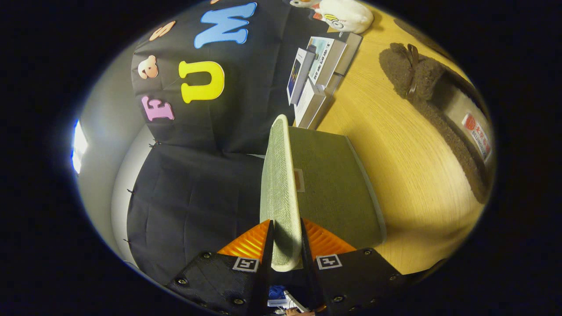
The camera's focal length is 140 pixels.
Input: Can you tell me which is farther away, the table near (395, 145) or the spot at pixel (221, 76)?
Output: the spot at pixel (221, 76)
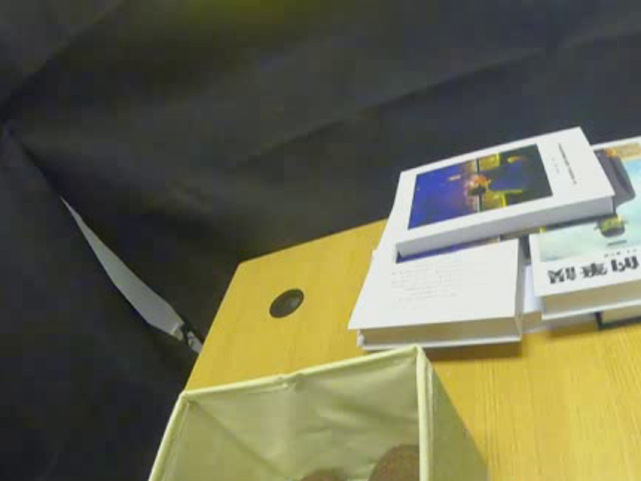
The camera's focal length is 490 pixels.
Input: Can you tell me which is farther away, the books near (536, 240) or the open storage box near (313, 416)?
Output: the books
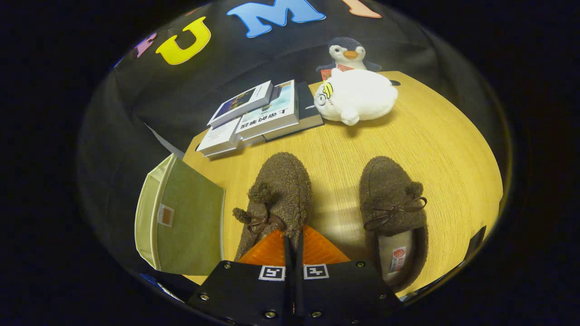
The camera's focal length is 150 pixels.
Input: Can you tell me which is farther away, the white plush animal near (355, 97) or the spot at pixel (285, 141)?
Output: the spot at pixel (285, 141)
